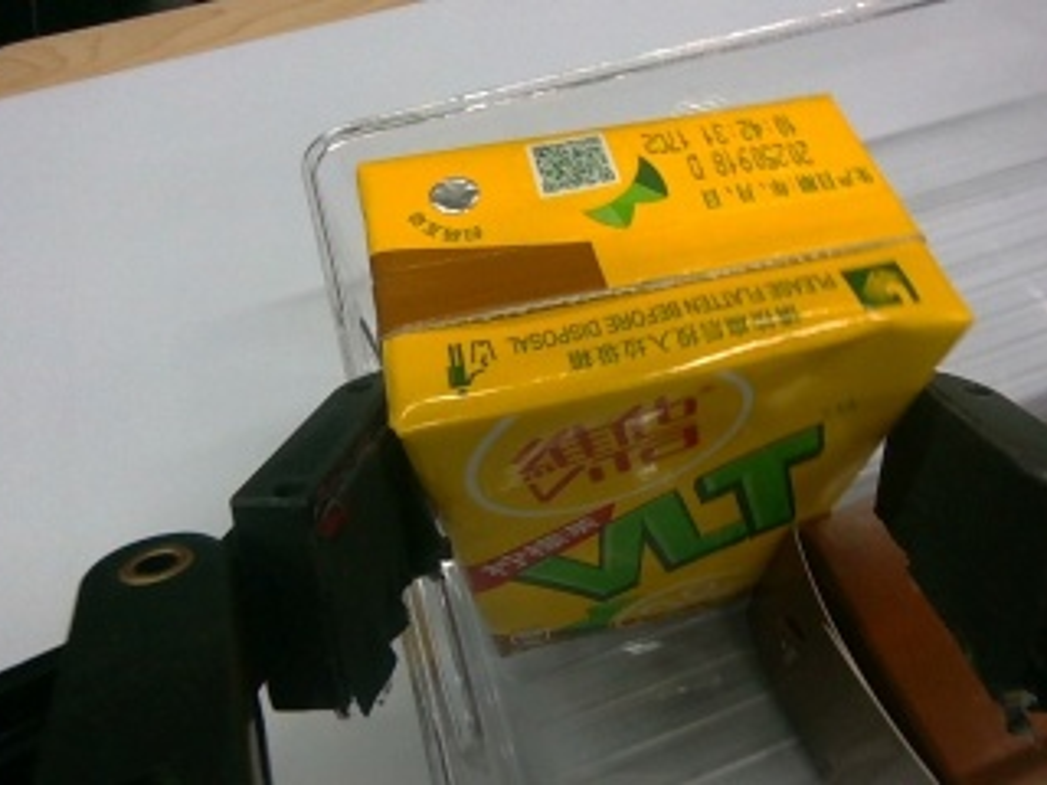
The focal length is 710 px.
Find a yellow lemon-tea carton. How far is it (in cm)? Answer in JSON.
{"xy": [672, 309], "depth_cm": 6.4}
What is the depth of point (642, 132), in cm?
7.2
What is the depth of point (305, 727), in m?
0.16
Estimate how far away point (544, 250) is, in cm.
6.7
